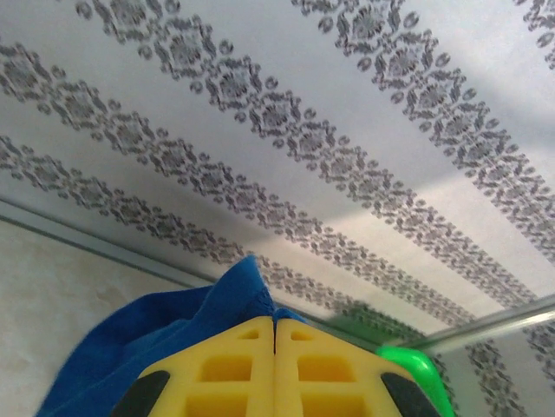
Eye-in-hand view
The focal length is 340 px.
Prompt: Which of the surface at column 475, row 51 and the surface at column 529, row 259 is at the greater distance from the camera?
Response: The surface at column 529, row 259 is the more distant one.

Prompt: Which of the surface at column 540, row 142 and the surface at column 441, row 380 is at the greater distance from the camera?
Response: The surface at column 441, row 380 is the more distant one.

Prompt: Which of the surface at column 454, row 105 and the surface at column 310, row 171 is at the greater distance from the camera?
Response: The surface at column 310, row 171 is the more distant one.

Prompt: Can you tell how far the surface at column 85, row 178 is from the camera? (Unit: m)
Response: It's 0.465 m away.

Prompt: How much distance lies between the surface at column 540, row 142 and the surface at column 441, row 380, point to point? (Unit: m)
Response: That's roughly 0.673 m.

